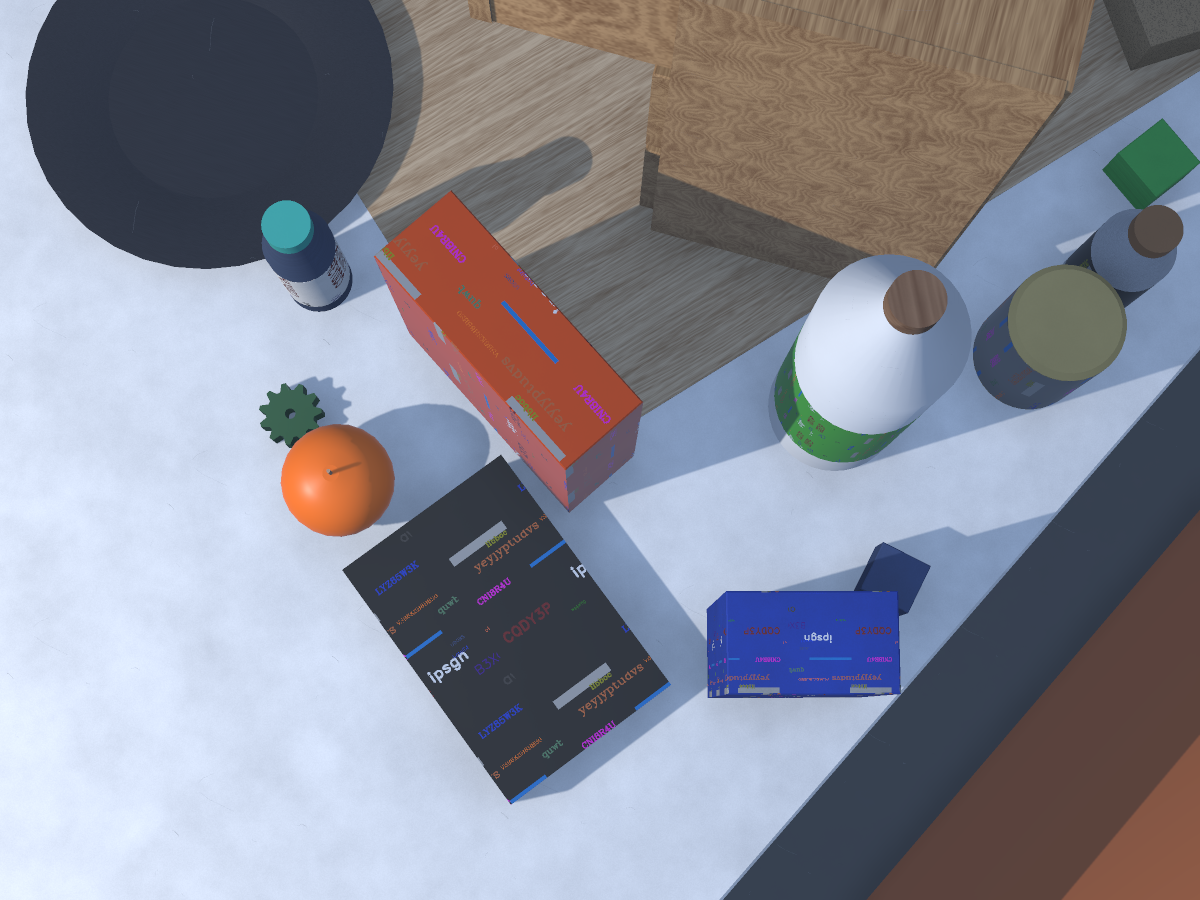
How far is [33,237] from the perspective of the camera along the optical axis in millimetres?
1212

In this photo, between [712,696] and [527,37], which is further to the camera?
[527,37]

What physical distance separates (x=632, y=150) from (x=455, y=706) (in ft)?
1.307

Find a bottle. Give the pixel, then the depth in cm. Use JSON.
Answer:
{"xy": [1132, 249], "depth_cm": 108.7}

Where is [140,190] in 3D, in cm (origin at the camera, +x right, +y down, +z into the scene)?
(-31.4, -17.7, 120.8)

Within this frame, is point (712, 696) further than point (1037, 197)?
No

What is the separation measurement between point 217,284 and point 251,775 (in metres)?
0.331

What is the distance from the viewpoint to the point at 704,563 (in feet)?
3.876

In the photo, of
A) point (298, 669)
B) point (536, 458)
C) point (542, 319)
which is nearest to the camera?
point (542, 319)

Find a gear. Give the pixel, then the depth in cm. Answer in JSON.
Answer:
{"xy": [285, 408], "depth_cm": 117.9}

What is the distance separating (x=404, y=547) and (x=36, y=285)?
316 mm

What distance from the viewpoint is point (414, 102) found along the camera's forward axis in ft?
4.024

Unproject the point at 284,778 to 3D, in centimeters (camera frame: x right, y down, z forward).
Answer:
(-20.6, 21.5, 115.8)

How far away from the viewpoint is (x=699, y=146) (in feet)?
3.340

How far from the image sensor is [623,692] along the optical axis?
3.735ft

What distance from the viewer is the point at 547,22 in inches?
36.82

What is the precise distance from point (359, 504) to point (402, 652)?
0.330ft

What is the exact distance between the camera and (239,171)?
47.80 inches

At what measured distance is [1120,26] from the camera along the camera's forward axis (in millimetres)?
1226
